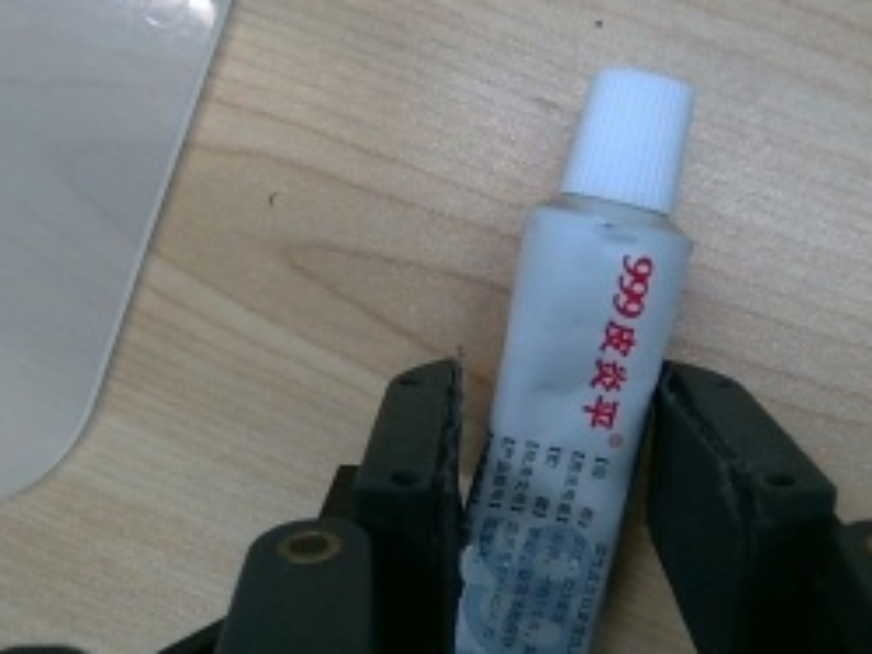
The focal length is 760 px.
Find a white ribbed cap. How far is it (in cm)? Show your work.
Position in the image: (625, 162)
Endpoints: (582, 127), (681, 148)
Span in pixels = sqrt((681 - 582)^2 + (148 - 127)^2) = 101 px
True span ≈ 1.3 cm
Distance from the camera = focal length * true span / span in pixels = 760 * 1.3 / 101 = 9.8 cm
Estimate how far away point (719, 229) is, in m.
0.110
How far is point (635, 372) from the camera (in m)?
0.082
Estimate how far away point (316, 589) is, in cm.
6.2
